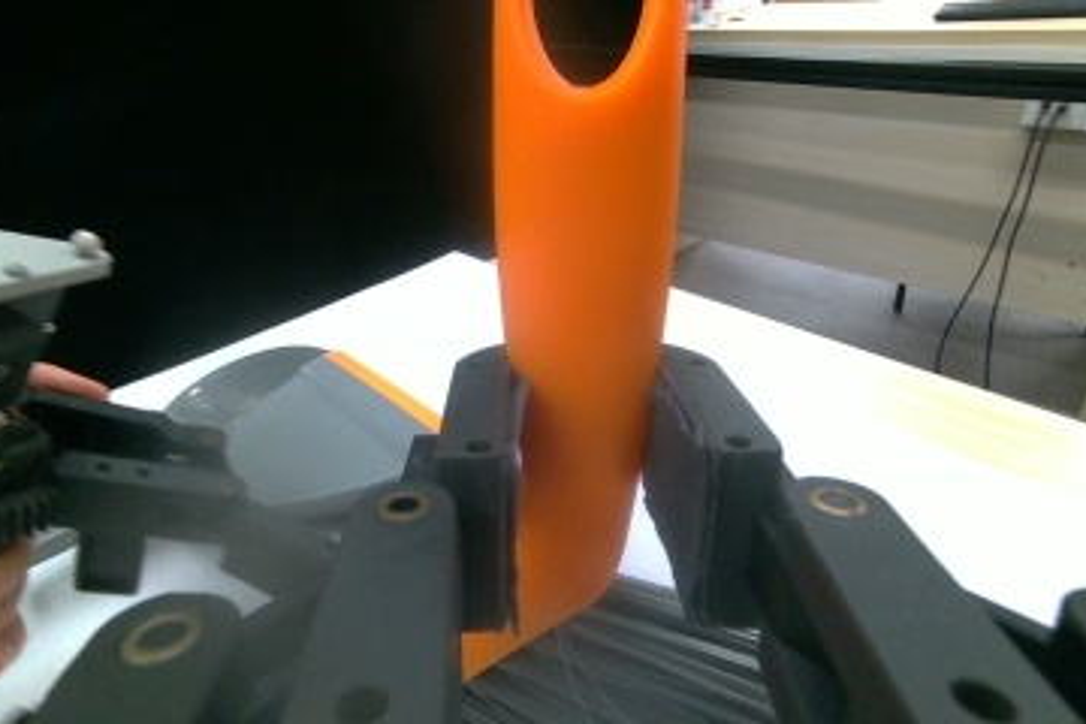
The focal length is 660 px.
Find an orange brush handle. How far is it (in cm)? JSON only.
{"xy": [586, 140], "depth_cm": 7.4}
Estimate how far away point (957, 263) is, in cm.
127.1
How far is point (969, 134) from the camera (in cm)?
117.9
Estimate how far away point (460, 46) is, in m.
1.022
